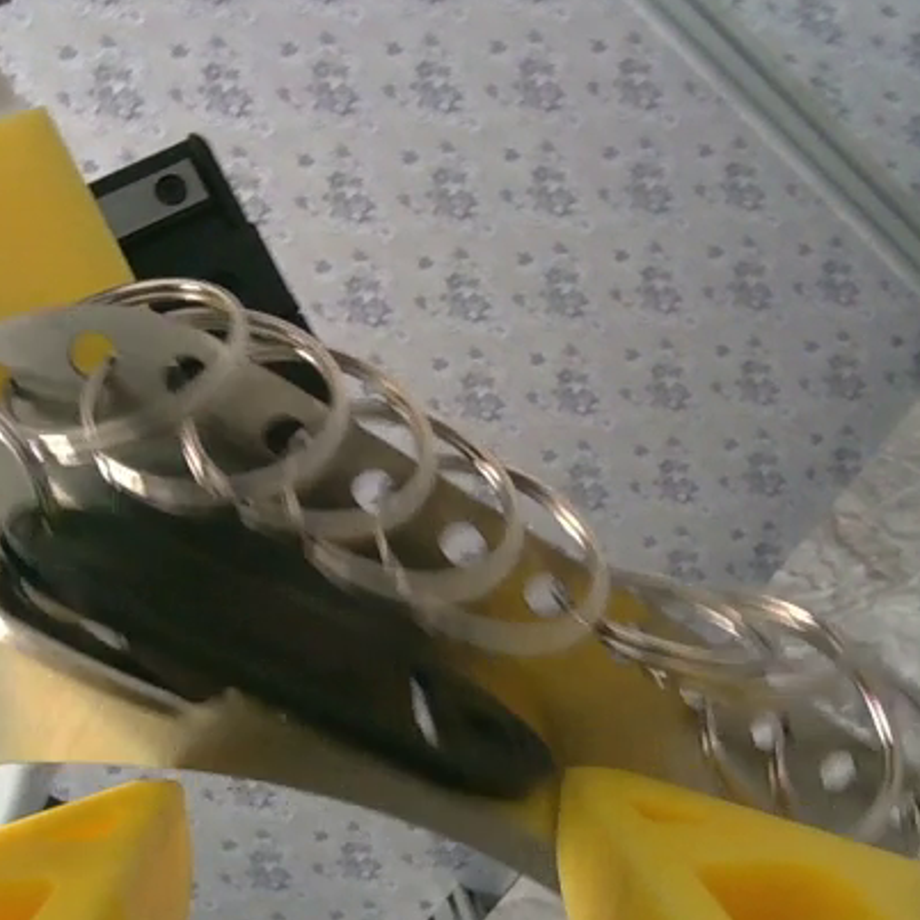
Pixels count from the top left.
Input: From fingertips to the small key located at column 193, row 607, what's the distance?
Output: about 0.035 meters
